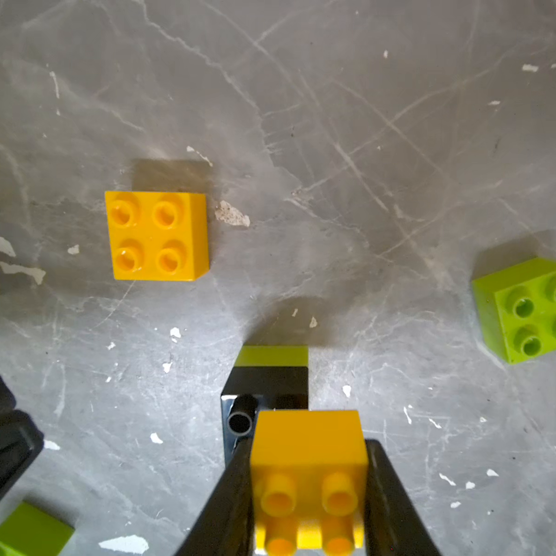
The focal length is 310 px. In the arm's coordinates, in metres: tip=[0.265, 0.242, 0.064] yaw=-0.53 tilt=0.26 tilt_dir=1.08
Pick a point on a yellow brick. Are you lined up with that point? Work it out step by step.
Yellow brick: at (156, 223)
Where the gripper would land: (306, 457)
Error right in the image: about -0.055 m
Error up in the image: about 0.064 m
Image right, in the arm's axes = (cos(yaw), sin(yaw)) = (cos(-0.53), sin(-0.53)) = (0.863, -0.506)
Image up, in the arm's axes = (-sin(yaw), cos(yaw)) = (0.506, 0.863)
Move = error right * image right + error up * image up = -0.055 * (0.863, -0.506) + 0.064 * (0.506, 0.863) = (-0.015, 0.083) m
Target = tip + move = (0.265, 0.242) + (-0.015, 0.083) = (0.250, 0.325) m
Length of the move = sqrt((-0.015)^2 + 0.083^2) = 0.084 m
Lined up (within 0.02 m)? 0.084 >= 0.02, so no
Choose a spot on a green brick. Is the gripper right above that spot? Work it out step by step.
Green brick: at (527, 298)
Where the gripper would land: (306, 457)
Error right in the image: about 0.086 m
Error up in the image: about 0.038 m
Image right, in the arm's axes = (cos(yaw), sin(yaw)) = (cos(-0.53), sin(-0.53)) = (0.863, -0.506)
Image up, in the arm's axes = (-sin(yaw), cos(yaw)) = (0.506, 0.863)
Move = error right * image right + error up * image up = 0.086 * (0.863, -0.506) + 0.038 * (0.506, 0.863) = (0.093, -0.011) m
Target = tip + move = (0.265, 0.242) + (0.093, -0.011) = (0.358, 0.231) m
Length of the move = sqrt(0.093^2 + (-0.011)^2) = 0.094 m
Lined up (within 0.02 m)? 0.094 >= 0.02, so no
